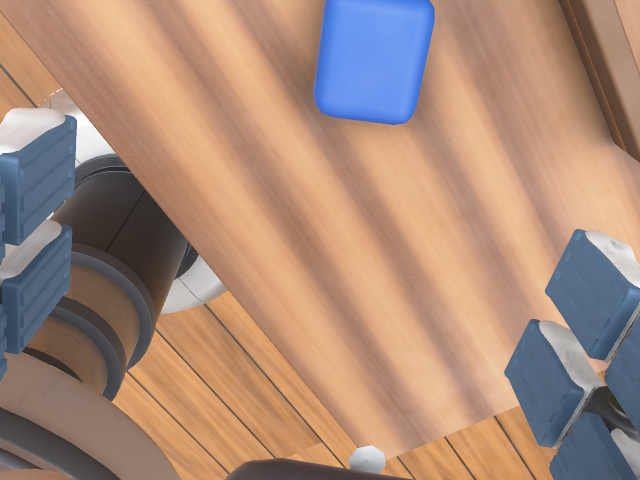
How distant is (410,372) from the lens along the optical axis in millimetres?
389

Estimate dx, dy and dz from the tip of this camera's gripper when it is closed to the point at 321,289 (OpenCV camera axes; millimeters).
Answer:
(2, 25, 208)

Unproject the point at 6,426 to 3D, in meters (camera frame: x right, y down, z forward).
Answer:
(-0.153, 0.091, 0.287)

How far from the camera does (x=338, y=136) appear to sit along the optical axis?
1.022 feet

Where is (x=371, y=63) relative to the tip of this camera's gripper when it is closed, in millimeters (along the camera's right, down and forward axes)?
(24, -84, 114)

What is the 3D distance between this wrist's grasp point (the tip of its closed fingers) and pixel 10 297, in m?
0.069

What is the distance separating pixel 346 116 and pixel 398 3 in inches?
2.15

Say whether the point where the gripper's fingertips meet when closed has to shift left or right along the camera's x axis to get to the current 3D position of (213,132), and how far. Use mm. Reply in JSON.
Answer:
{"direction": "left", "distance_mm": 55}

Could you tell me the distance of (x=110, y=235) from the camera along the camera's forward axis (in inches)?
23.86

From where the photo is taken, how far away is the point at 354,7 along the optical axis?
253 mm

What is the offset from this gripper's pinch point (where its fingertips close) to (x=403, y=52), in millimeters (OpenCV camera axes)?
(38, -88, 112)

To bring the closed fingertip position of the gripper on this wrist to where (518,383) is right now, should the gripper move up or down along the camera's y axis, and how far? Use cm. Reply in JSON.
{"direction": "down", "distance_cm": 3.3}

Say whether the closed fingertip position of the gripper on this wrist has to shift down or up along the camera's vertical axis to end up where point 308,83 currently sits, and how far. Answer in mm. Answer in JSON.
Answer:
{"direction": "up", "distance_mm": 84}

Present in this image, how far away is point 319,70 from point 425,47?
0.160 feet

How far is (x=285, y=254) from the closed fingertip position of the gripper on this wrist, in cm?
19.7

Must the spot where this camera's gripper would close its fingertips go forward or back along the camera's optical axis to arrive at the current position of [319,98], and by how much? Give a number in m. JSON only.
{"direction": "forward", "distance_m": 0.125}

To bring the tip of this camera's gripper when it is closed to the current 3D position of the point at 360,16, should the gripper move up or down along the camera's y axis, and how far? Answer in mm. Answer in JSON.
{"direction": "up", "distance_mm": 101}

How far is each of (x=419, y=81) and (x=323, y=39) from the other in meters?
0.048

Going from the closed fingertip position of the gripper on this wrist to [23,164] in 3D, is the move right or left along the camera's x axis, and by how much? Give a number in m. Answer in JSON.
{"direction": "left", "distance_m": 0.054}

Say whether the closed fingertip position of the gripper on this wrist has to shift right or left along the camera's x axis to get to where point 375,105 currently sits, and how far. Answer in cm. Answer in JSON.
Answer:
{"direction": "right", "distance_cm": 2.7}
